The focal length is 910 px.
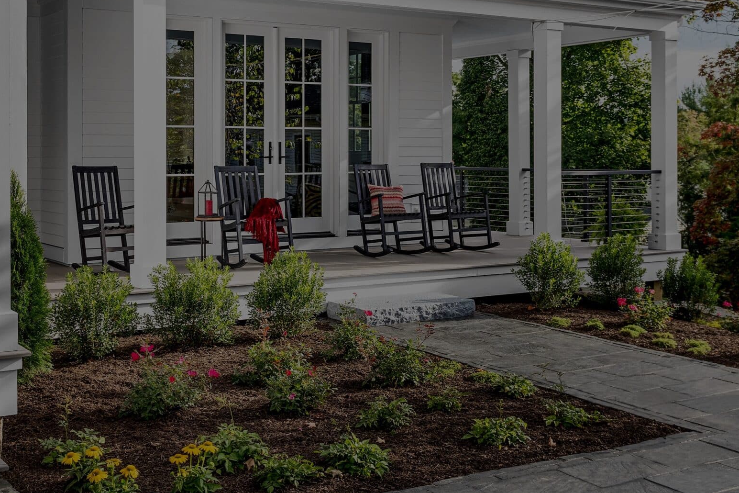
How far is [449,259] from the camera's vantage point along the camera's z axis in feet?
29.9

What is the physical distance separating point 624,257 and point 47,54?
5797 millimetres

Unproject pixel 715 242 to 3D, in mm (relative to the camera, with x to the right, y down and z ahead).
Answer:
(5212, -50, 13972)

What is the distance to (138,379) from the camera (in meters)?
5.42

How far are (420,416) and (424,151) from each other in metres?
5.90

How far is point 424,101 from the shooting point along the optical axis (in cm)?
1030

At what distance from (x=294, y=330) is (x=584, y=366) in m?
2.08

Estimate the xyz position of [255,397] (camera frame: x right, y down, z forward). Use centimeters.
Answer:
(-65, 86, 512)

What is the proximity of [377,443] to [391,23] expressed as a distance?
256 inches

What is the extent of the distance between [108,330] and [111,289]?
0.91 ft

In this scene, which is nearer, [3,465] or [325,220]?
[3,465]

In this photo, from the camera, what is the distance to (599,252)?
867cm

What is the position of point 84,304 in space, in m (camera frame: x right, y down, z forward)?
(-1.86, 0.38, 5.83)

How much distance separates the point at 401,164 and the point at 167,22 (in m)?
3.03

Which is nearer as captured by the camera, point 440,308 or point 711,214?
point 440,308

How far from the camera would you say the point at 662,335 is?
7069mm

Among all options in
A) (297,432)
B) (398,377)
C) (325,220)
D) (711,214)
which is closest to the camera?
(297,432)

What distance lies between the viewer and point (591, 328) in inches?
296

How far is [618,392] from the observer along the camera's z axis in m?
5.41

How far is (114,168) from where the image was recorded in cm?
800

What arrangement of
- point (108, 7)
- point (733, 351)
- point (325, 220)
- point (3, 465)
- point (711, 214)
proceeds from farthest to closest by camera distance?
point (711, 214), point (325, 220), point (108, 7), point (733, 351), point (3, 465)

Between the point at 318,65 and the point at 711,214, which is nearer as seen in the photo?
the point at 318,65

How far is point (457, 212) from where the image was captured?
31.4 ft
